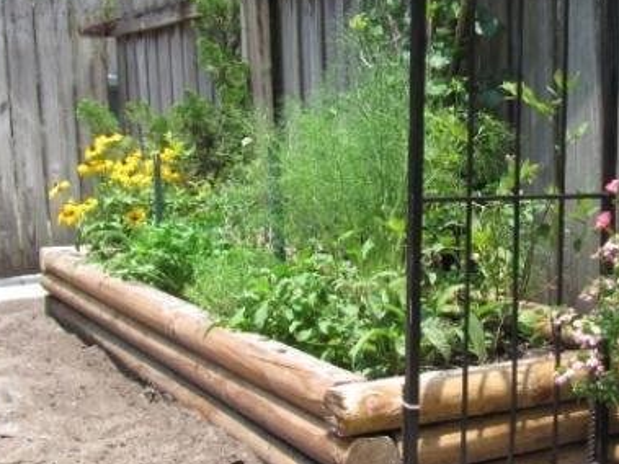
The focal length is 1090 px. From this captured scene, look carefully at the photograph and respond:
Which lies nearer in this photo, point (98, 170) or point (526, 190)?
point (526, 190)

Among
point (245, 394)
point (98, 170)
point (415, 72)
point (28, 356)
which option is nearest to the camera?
point (415, 72)

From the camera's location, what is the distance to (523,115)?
3624mm

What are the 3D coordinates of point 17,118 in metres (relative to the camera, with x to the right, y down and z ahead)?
(-2.07, -0.81, 7.87)

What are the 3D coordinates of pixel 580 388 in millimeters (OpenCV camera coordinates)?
(670, 386, 2670)

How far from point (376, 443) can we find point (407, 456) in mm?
107

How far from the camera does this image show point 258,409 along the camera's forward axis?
131 inches

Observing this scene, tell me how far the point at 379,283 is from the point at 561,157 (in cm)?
78

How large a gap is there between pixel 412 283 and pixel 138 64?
18.4ft

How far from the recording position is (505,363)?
3.03 m

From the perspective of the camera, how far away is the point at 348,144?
3798mm

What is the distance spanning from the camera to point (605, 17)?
2952 millimetres

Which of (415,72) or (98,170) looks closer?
(415,72)

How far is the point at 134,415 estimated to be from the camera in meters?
4.09

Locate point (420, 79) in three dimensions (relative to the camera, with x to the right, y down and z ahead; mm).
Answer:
(266, -367, 2600)

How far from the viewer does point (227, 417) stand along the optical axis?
3.66 meters

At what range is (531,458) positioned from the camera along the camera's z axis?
2.99 meters

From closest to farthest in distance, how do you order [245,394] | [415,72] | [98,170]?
1. [415,72]
2. [245,394]
3. [98,170]

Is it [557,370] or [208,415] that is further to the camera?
[208,415]

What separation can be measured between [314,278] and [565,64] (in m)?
1.21

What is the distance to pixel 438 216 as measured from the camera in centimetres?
356

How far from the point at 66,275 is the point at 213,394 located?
2.18 meters

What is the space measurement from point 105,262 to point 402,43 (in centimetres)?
218
